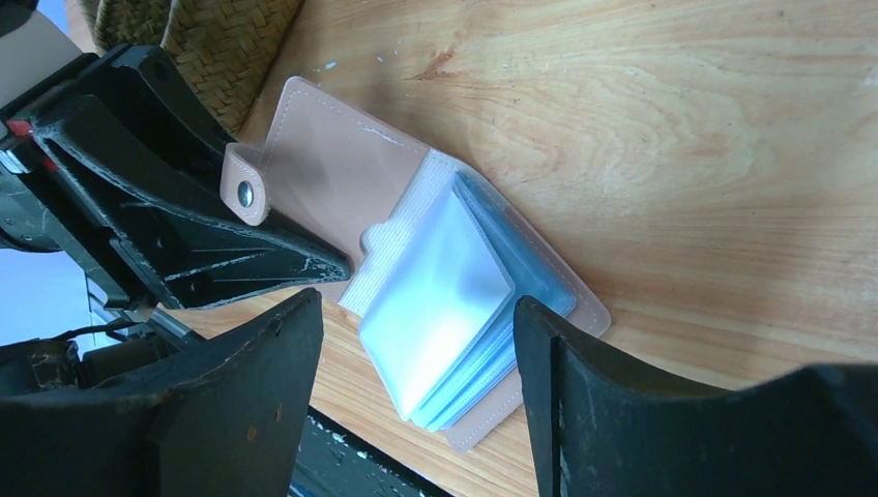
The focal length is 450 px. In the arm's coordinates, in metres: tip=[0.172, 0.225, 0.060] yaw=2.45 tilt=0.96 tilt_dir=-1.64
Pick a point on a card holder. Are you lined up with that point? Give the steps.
Card holder: at (343, 175)
Going straight down, the gripper lands at: (465, 284)
Offset right in the picture ≈ -0.052 m
Offset up in the picture ≈ 0.041 m
Picture right, in the arm's axes = (cos(yaw), sin(yaw)) = (cos(2.45), sin(2.45)) = (-0.770, 0.638)
Picture up, in the arm's axes = (-sin(yaw), cos(yaw)) = (-0.638, -0.770)
Move = offset right * picture right + offset up * picture up = -0.052 * (-0.770, 0.638) + 0.041 * (-0.638, -0.770) = (0.014, -0.065) m
Goal = tip + move = (0.172, 0.225) + (0.014, -0.065) = (0.186, 0.160) m
Length of the move = sqrt(0.014^2 + (-0.065)^2) = 0.066 m
Lined up (within 0.02 m)? 0.066 >= 0.02, so no
